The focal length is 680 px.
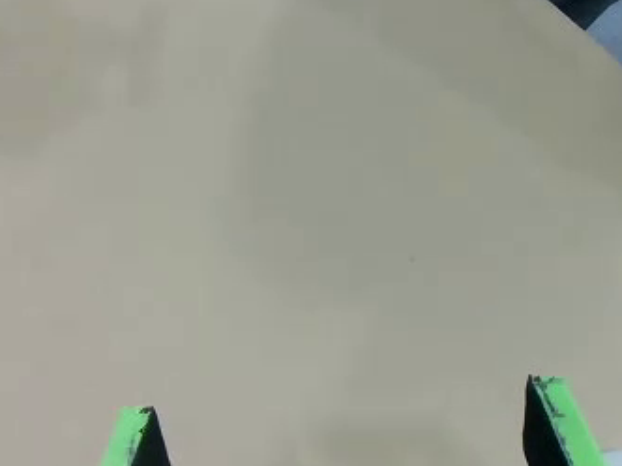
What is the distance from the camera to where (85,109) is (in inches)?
19.61

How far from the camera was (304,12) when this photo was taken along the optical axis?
1.728 ft

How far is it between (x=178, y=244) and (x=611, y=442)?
362mm

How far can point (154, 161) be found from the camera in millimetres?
495

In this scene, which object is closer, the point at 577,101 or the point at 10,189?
the point at 10,189

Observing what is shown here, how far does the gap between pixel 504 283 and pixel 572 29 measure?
234 millimetres

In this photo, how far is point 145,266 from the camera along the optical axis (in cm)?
48.1

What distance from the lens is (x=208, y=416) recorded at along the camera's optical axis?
0.467 m

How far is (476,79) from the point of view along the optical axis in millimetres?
529

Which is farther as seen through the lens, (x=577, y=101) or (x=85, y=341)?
(x=577, y=101)

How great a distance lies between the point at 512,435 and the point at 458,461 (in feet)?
0.149

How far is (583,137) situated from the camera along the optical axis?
527mm

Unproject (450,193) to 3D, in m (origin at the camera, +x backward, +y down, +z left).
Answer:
(-0.509, -0.029, -0.105)

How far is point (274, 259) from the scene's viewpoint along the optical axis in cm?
49.0

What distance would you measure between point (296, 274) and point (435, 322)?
10.6 centimetres

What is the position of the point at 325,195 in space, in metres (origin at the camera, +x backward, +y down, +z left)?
(-0.501, -0.027, -0.010)

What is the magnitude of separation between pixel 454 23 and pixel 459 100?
0.069 meters

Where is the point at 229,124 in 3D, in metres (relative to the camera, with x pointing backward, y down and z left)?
(-0.505, -0.081, 0.061)

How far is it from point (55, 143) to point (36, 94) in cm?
4.4

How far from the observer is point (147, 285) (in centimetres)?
47.9

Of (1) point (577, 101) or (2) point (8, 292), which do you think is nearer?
(2) point (8, 292)
